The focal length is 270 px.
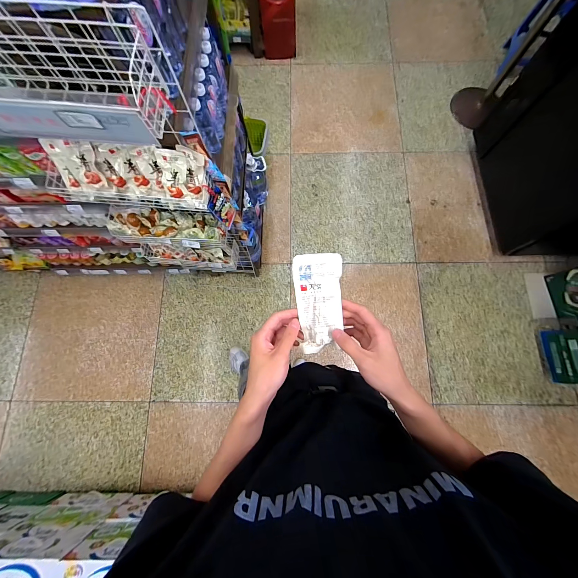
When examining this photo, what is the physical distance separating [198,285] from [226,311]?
0.245 meters

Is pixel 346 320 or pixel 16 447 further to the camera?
pixel 16 447

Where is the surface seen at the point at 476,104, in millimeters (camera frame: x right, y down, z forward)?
(1262, -1243, 1793)

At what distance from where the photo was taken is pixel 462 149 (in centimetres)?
184.5

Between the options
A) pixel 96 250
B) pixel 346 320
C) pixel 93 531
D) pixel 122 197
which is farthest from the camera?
pixel 96 250

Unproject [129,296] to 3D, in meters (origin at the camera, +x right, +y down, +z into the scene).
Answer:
(-0.990, 0.045, 1.653)

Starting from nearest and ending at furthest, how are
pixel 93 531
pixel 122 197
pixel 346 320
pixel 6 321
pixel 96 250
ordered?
pixel 346 320 → pixel 122 197 → pixel 93 531 → pixel 96 250 → pixel 6 321

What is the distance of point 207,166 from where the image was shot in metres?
0.645

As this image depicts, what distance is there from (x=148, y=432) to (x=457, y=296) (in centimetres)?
196.1

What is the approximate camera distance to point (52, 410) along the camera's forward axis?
1.479m

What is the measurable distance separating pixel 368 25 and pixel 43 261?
2.790 m

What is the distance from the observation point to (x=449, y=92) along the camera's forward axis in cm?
190.6

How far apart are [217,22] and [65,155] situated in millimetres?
693

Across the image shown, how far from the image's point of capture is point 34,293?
5.391ft

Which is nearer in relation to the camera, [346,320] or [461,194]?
[346,320]

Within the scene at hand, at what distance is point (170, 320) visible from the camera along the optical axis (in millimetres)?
1620

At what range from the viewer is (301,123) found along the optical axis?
1931mm

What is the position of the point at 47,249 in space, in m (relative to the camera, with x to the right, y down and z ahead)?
(-1.256, -0.204, 1.387)

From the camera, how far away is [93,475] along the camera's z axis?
139.2 centimetres

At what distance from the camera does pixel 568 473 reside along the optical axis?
140.3 cm

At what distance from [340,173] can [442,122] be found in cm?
80.9

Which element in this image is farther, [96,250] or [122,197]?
[96,250]

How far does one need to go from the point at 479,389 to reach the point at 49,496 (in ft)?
7.650
